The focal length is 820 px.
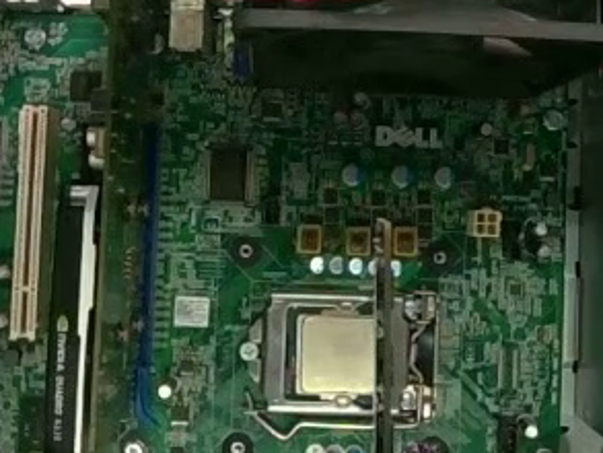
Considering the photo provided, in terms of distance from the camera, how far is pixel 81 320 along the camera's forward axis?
0.246m

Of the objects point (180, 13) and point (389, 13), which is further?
point (180, 13)

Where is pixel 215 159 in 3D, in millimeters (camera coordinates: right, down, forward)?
(-33, -26, 316)

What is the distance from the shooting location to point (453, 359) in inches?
12.57

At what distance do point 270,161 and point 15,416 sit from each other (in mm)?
136

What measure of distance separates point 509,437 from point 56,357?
0.563 ft

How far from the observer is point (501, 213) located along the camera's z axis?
12.54 inches

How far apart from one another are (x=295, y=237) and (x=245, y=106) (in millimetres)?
55

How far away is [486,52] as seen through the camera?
0.663 feet

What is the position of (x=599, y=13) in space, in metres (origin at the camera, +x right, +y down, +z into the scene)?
(0.067, -0.048, 0.178)

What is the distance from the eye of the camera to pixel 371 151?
31.8 centimetres

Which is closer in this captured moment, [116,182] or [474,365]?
[116,182]

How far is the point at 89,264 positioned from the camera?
24.6cm

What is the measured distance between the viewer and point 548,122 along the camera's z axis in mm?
317

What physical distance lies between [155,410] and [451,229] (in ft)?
0.437

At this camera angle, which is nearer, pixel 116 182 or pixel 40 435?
pixel 116 182

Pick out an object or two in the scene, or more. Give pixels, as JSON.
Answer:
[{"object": "ram", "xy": [379, 330]}]

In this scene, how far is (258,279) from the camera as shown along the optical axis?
0.318 metres
